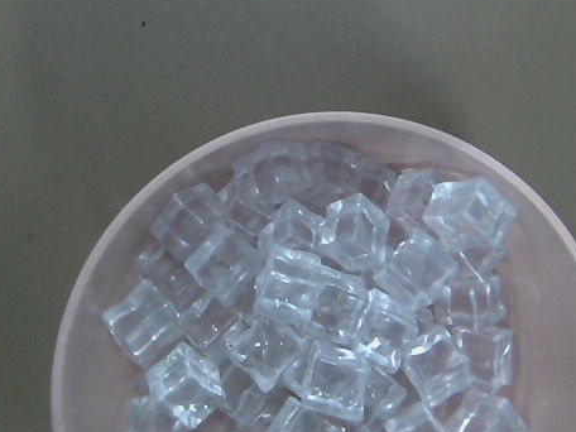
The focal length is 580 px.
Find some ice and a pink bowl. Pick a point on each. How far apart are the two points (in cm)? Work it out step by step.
Ice: pixel (144, 322), depth ≈ 23.8 cm
Pink bowl: pixel (562, 394), depth ≈ 22.9 cm
Offset across the image ≈ 16.8 cm
Depth offset = 23.8 - 22.9 = 0.9 cm
Total distance = √(offset across the image² + depth offset²) = √(16.8² + 0.9²) = 16.8 cm
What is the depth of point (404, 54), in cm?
30.2
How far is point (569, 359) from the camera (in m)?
0.226
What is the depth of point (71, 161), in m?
0.300
